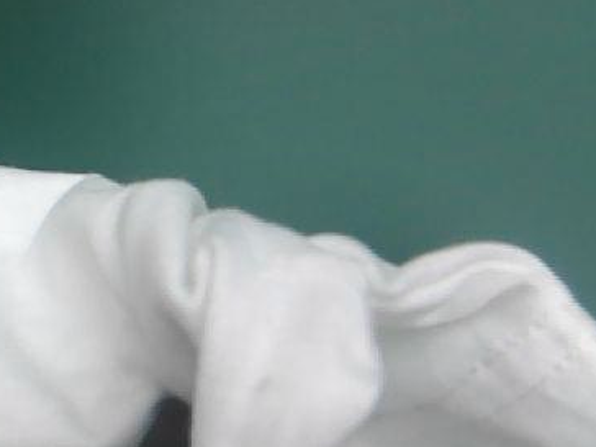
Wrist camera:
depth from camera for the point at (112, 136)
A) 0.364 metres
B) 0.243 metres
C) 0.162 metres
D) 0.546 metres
C)
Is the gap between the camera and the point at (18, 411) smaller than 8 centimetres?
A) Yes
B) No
B)
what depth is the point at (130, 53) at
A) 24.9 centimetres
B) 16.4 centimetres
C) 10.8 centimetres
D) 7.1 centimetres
B)
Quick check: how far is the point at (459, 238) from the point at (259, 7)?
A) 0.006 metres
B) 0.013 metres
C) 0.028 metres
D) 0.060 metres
D)
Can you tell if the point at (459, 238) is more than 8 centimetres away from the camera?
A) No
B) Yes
B)
